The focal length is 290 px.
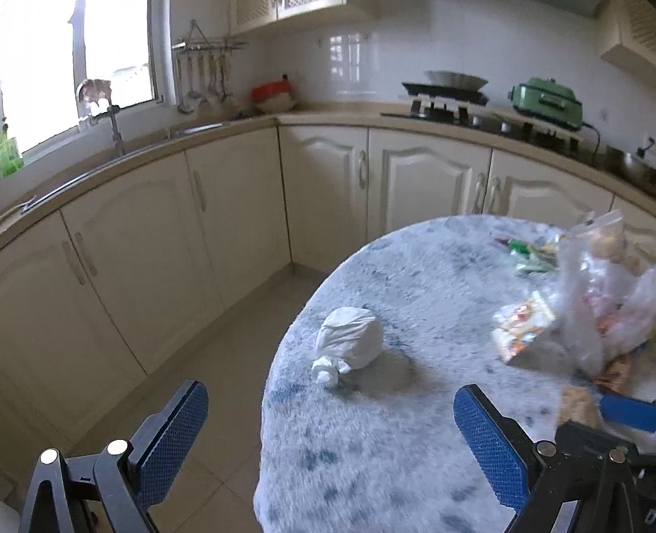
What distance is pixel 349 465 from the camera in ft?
0.453

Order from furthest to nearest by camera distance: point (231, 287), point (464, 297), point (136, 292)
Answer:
point (231, 287) → point (136, 292) → point (464, 297)

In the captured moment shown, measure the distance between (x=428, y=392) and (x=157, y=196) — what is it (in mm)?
984

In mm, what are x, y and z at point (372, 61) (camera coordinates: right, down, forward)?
(236, -1120, 1332)

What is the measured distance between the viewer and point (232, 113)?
1568 mm

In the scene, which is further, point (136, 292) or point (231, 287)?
point (231, 287)

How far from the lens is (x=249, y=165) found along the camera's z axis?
116.2 centimetres

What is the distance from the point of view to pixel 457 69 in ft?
3.701

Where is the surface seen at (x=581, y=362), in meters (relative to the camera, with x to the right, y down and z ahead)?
(0.224, 0.077, 0.183)

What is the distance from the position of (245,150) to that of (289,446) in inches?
45.94

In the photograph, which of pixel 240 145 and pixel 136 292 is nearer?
pixel 136 292

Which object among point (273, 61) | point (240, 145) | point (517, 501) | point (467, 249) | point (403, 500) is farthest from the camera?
point (273, 61)

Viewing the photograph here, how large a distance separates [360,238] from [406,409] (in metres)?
1.127

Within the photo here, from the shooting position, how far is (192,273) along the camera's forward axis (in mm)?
1081

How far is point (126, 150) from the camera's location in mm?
1079

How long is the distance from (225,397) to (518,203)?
1190 millimetres

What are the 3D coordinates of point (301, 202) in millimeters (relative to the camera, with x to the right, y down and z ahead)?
(-123, -294, 1354)

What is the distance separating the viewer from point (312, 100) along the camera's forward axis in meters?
1.646

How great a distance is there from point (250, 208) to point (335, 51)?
1.071 metres

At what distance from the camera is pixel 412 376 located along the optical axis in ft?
0.628

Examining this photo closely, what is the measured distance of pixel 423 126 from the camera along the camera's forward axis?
2.907ft

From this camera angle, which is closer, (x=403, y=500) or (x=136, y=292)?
(x=403, y=500)

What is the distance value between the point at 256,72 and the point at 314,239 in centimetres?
119.0
